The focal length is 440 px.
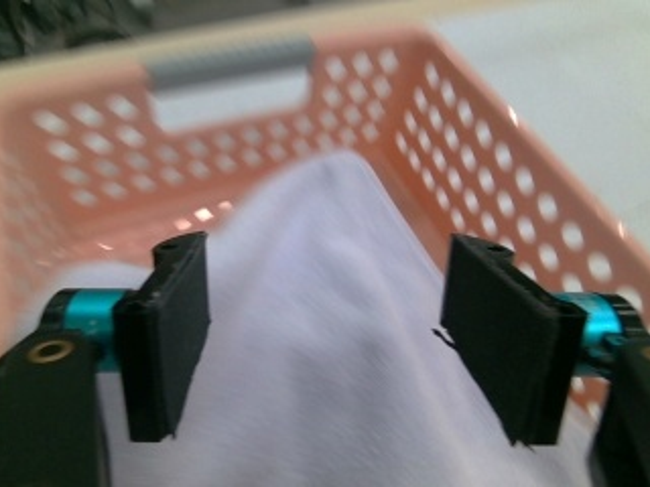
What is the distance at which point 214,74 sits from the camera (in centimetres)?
20.4

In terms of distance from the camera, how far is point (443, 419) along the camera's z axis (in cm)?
20.4

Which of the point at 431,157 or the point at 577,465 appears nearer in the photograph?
the point at 577,465

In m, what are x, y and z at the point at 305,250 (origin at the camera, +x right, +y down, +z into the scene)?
(-0.011, 0.004, 0.242)

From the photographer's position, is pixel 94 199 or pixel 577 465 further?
pixel 94 199

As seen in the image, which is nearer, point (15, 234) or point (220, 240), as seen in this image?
point (15, 234)

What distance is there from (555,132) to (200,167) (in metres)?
0.26

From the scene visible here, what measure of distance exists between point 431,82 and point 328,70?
0.06m

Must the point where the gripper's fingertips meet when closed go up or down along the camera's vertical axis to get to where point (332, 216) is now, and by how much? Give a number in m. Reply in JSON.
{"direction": "up", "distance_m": 0.023}

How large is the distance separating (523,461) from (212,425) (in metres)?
0.14

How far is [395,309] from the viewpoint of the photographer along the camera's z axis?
0.23 m

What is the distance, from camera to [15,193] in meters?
0.17

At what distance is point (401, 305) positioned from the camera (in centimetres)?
23.4

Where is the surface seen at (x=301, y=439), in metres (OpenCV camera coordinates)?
(-0.010, 0.085, 0.191)

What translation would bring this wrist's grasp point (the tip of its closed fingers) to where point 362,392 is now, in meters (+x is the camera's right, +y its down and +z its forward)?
(0.018, 0.061, 0.091)

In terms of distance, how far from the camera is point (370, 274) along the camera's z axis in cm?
24.0

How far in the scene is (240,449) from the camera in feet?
0.61

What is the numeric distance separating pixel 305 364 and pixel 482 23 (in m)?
0.36

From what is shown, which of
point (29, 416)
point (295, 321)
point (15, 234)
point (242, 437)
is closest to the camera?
point (29, 416)

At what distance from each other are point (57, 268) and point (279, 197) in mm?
122

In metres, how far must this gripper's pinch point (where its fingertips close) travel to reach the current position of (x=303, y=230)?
0.14

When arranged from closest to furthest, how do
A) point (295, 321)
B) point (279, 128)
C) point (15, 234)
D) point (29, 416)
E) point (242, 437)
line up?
point (29, 416) < point (15, 234) < point (242, 437) < point (295, 321) < point (279, 128)

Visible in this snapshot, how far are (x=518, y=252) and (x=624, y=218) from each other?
0.423 ft

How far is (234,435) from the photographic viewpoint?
0.19 m

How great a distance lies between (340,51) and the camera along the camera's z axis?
0.22m

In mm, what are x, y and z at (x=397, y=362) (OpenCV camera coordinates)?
(34, 57, 215)

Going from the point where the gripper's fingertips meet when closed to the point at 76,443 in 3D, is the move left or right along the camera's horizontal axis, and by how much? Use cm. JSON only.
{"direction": "left", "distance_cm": 2.6}
